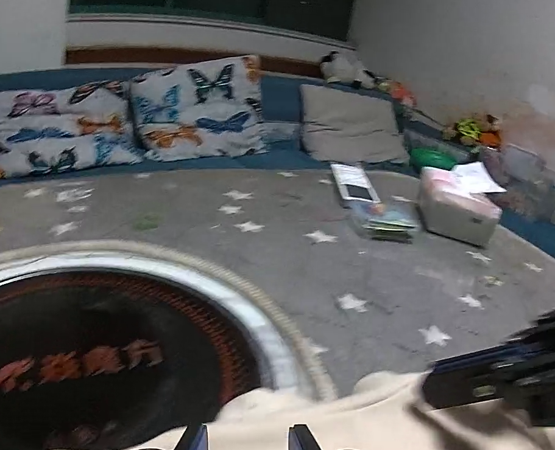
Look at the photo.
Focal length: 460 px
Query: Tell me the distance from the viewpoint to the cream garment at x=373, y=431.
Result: I'd say 192 mm.
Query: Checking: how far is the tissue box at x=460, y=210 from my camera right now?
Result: Depth: 507 mm.
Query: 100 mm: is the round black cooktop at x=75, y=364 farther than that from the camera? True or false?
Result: true
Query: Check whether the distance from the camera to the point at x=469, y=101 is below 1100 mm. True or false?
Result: false
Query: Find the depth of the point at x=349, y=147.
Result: 2278 mm from the camera.
